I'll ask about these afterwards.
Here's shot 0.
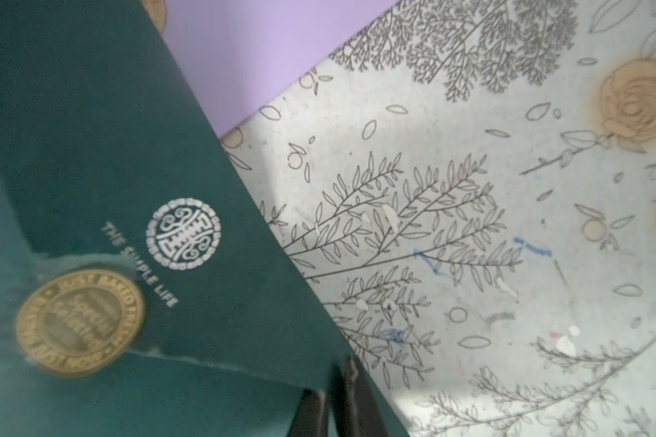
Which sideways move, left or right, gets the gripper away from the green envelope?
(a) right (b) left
a
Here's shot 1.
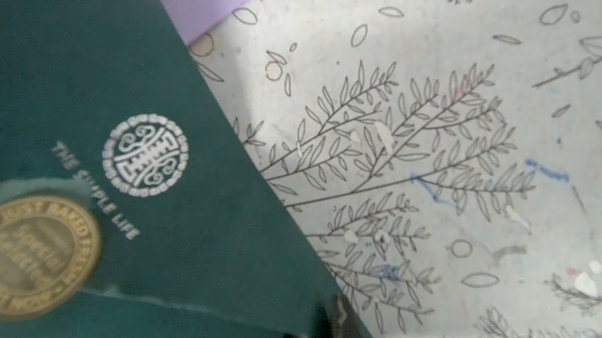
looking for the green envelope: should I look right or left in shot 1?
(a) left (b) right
a
